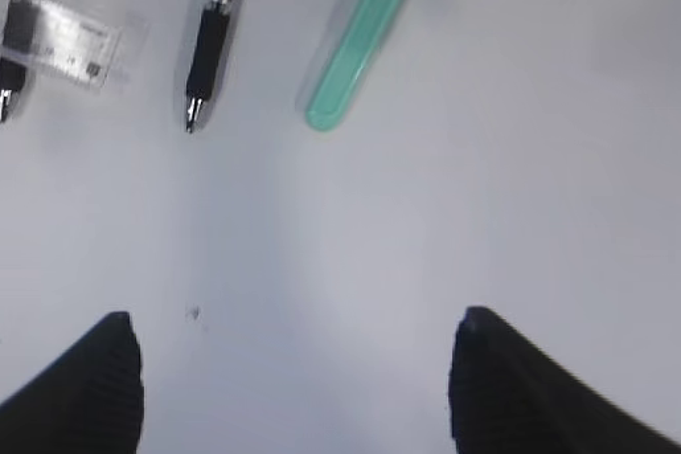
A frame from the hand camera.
State the distance between the gripper fingertips and the green knife at (374, 19). Use millimetres.
=> roughly 181 mm
